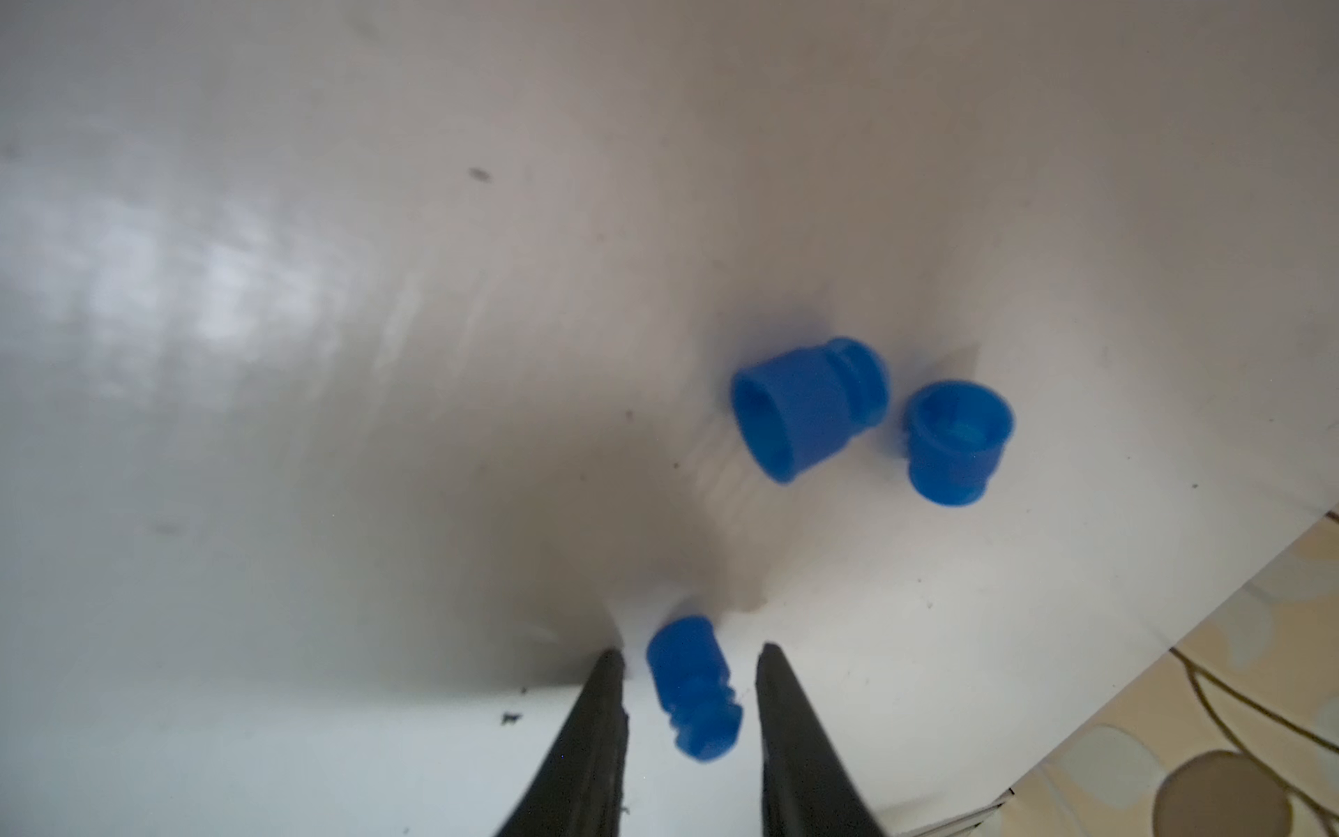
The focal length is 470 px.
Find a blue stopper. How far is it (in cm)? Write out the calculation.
Location: (708, 692)
Edges: (660, 702), (728, 678)
Size in the image = sqrt((728 - 660)**2 + (702 - 678)**2) = 72 px
Real size ~ 1.4 cm
Distance = focal length * real size / size in the image = 470 * 1.4 / 72 = 9.1 cm
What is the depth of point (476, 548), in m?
0.07
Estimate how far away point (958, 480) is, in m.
0.09
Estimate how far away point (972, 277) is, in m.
0.09
